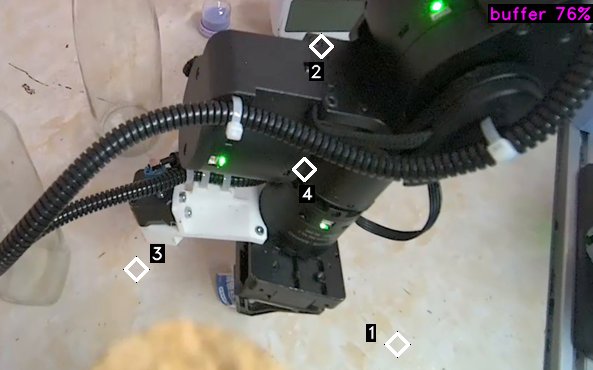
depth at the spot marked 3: 15 in.
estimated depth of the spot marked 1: 16 in.
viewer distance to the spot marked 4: 9 in.
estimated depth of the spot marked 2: 8 in.
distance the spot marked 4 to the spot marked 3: 9 in.
